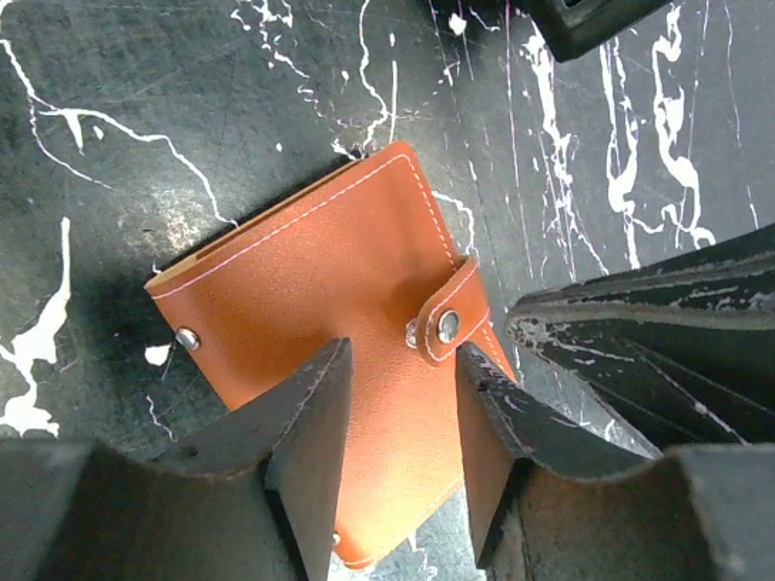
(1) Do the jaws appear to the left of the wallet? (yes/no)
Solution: no
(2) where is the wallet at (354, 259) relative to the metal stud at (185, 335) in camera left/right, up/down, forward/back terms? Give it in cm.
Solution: 3.9cm right / 1.9cm up / 1.7cm forward
